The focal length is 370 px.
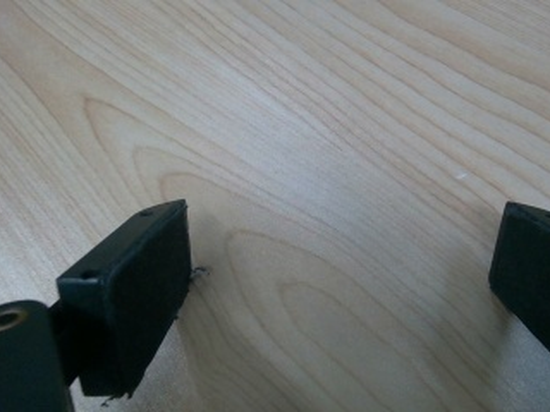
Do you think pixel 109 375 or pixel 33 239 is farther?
pixel 33 239

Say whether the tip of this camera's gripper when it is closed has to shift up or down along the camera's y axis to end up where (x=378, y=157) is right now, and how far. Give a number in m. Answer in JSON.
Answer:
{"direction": "up", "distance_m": 0.022}

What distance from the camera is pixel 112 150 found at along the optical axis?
126 millimetres

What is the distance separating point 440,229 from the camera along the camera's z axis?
0.10 meters

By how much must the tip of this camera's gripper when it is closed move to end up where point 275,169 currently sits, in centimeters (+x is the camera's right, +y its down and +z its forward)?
(-1.7, -1.8, 0.7)

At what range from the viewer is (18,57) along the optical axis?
150 mm

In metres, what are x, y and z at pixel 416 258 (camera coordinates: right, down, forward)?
(0.040, 0.015, 0.101)

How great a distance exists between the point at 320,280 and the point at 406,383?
3.3cm

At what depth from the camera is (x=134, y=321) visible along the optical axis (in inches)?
2.70

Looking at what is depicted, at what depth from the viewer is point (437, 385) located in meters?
0.09

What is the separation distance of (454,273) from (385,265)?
0.02 m

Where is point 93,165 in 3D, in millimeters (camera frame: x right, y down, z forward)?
(-57, -13, 123)

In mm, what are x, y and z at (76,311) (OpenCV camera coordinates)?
(-32, 17, 63)

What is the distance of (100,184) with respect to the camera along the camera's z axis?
0.12m

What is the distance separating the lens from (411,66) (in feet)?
0.44

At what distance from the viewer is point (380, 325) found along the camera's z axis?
0.310 ft

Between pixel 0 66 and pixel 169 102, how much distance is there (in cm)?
6.9

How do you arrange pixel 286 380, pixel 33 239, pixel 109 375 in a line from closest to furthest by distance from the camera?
1. pixel 109 375
2. pixel 286 380
3. pixel 33 239

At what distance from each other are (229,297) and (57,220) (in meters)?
0.06

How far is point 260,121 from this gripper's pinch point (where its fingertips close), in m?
0.04

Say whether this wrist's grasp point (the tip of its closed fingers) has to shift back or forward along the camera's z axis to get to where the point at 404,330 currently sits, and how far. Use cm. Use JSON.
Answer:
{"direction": "back", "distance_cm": 1.8}

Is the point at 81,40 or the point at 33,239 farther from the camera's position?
the point at 81,40

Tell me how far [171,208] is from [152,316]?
0.02 meters

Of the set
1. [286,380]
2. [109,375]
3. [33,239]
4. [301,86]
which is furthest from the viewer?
[301,86]

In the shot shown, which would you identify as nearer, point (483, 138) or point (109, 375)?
point (109, 375)

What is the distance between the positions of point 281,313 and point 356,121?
68 mm

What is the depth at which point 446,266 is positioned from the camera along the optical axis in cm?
10.0
